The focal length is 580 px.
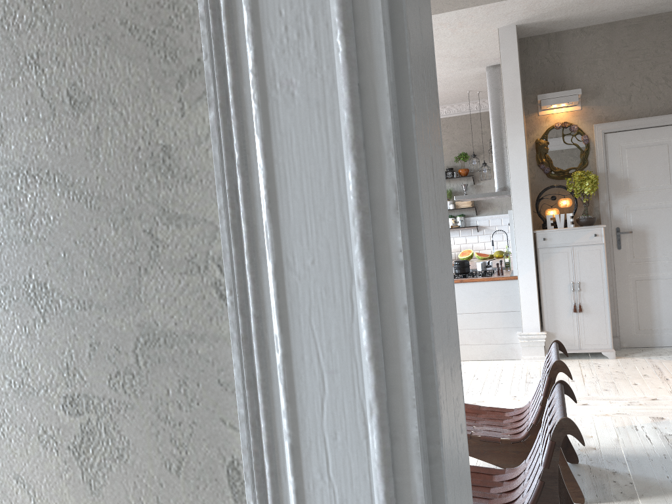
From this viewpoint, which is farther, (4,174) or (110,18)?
(4,174)

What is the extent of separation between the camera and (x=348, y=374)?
58 cm

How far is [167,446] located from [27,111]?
439 mm

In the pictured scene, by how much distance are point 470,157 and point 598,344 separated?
171 inches

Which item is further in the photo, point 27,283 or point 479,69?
point 479,69

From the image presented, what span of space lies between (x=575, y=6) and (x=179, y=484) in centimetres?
568

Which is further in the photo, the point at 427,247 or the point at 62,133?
the point at 62,133

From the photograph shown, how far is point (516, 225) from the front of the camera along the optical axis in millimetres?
5758

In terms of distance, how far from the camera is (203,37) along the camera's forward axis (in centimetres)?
60

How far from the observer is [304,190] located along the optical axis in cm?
59

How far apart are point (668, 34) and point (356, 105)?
625 cm

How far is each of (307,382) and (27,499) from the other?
0.44m

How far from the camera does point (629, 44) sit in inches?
228

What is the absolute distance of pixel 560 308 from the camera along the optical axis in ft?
18.8

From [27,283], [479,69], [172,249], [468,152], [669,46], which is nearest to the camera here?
[172,249]

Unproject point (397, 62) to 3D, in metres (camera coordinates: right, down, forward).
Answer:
(0.04, -0.19, 0.57)

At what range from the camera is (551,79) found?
237 inches

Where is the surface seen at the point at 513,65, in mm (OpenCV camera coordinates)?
(1489, -1817, 5678)

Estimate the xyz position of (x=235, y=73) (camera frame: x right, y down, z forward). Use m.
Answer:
(-0.13, -0.18, 0.60)

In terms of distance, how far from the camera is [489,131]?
9.11 meters

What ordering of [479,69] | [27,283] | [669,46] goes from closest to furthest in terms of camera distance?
[27,283] < [669,46] < [479,69]

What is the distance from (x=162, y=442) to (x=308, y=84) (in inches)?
17.3

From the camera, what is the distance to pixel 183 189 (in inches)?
25.7
